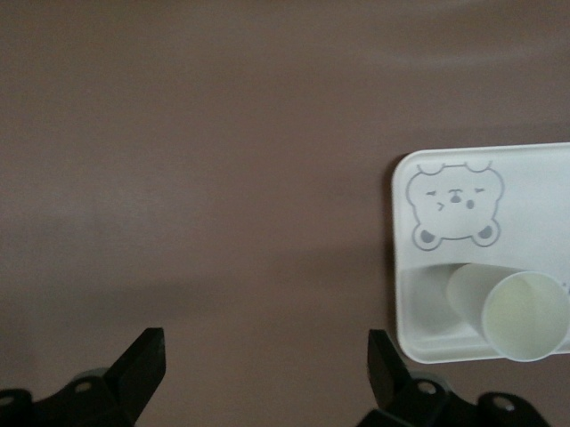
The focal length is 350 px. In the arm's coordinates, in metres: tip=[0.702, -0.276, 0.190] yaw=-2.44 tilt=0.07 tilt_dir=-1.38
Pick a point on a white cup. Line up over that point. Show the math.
White cup: at (535, 297)
Spot straight below the gripper: (272, 271)
Error right in the image ≈ 0.229 m
Error up in the image ≈ -0.016 m
Image right, in the arm's axes = (cos(yaw), sin(yaw)) = (cos(-2.44), sin(-2.44)) = (-0.764, -0.645)
Image up, in the arm's axes = (-sin(yaw), cos(yaw)) = (0.645, -0.764)
Move = error right × image right + error up × image up = 0.229 × (-0.764, -0.645) + (-0.016) × (0.645, -0.764) = (-0.185, -0.135) m
Target = tip + move = (0.702, -0.276) + (-0.185, -0.135) = (0.517, -0.411) m
Distance to move = √((-0.185)² + (-0.135)²) = 0.229 m
Lined up to begin with (within 0.02 m)? 0.229 ≥ 0.02, so no
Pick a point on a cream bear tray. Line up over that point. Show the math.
Cream bear tray: at (492, 205)
Spot straight below the gripper: (272, 271)
Error right in the image ≈ 0.231 m
Error up in the image ≈ 0.066 m
Image right, in the arm's axes = (cos(yaw), sin(yaw)) = (cos(-2.44), sin(-2.44)) = (-0.764, -0.645)
Image up, in the arm's axes = (-sin(yaw), cos(yaw)) = (0.645, -0.764)
Move = error right × image right + error up × image up = 0.231 × (-0.764, -0.645) + 0.066 × (0.645, -0.764) = (-0.134, -0.199) m
Target = tip + move = (0.702, -0.276) + (-0.134, -0.199) = (0.568, -0.475) m
Distance to move = √((-0.134)² + (-0.199)²) = 0.240 m
Lined up to begin with (within 0.02 m)? 0.240 ≥ 0.02, so no
